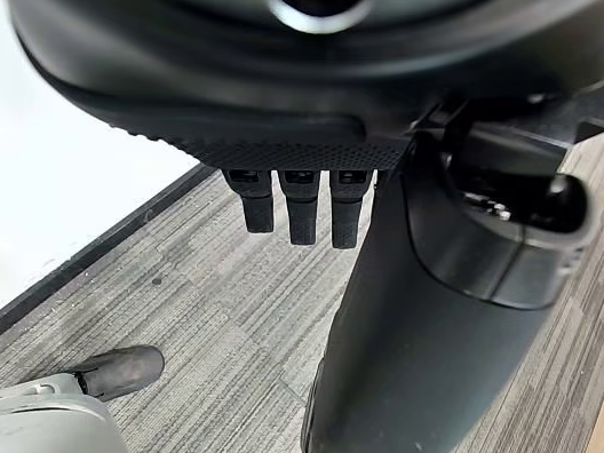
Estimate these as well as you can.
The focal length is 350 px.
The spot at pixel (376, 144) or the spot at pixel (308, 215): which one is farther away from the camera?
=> spot at pixel (308, 215)
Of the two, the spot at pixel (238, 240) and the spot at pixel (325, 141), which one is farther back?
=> spot at pixel (238, 240)
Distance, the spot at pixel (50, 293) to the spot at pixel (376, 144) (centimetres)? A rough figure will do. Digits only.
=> 60
